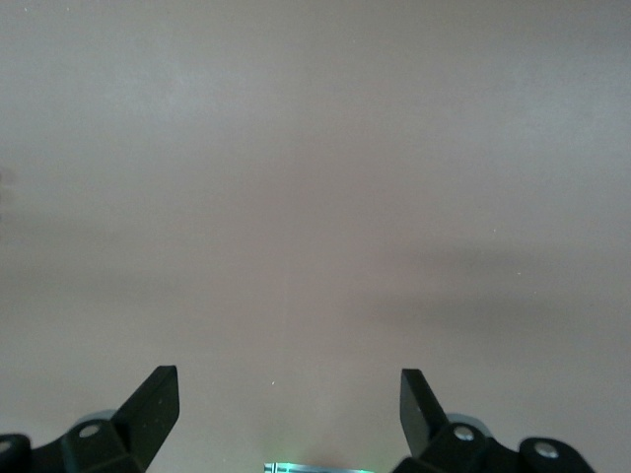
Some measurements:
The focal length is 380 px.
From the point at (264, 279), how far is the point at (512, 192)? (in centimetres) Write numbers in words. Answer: thirty-nine centimetres
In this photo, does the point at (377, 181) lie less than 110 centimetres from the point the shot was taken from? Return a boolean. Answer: true
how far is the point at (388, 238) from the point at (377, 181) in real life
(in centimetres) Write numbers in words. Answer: nine centimetres
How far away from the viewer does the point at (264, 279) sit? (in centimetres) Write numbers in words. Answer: fifty-nine centimetres
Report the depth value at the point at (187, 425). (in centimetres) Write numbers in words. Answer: sixty-six centimetres
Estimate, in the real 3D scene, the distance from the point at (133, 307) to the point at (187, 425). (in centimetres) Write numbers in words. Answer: twenty-three centimetres
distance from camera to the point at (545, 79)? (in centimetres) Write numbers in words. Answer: fifty-two centimetres
